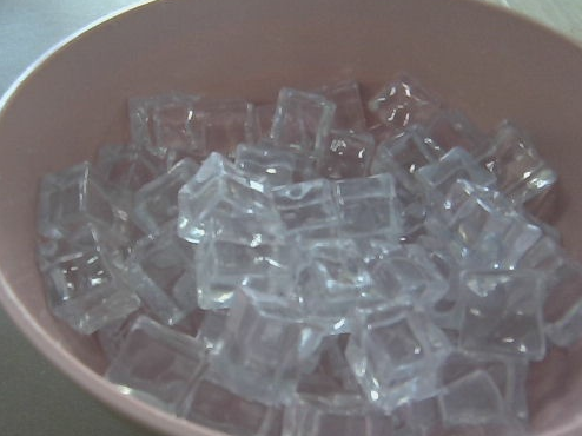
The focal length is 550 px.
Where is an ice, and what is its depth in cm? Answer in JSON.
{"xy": [302, 120], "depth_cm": 23.3}
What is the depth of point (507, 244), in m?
0.183
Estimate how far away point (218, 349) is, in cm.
14.6
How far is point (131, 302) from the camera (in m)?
0.168
